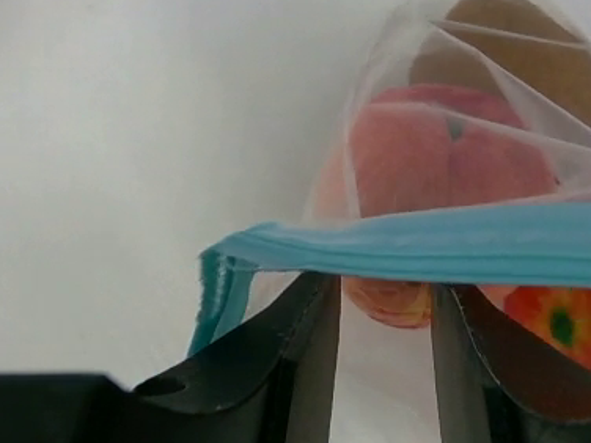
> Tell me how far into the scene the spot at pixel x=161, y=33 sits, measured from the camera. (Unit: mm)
Estimated at 240 millimeters.
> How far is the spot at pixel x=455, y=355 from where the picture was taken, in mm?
About 87 millimeters from the camera.
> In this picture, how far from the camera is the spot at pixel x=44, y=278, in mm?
Around 234 millimeters.
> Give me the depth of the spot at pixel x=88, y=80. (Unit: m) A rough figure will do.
Roughly 0.24 meters from the viewpoint.
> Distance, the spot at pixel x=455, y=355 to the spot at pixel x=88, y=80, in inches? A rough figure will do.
Around 8 inches.
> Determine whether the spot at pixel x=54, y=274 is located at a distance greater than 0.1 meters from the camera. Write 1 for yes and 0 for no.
1
